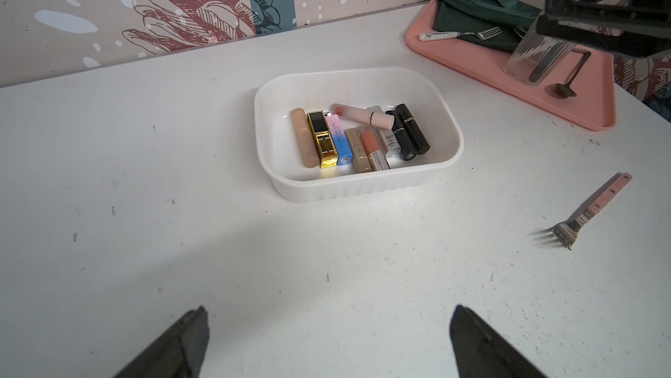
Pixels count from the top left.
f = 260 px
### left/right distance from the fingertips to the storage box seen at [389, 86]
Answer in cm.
8.9 cm to the right.

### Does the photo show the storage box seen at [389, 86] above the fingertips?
Yes.

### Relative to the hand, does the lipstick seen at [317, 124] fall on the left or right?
Left.

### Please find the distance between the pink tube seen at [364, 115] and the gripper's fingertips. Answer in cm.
30.3 cm.

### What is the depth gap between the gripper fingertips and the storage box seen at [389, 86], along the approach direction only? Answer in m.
0.334 m.

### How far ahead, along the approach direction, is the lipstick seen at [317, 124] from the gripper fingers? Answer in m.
0.288 m.

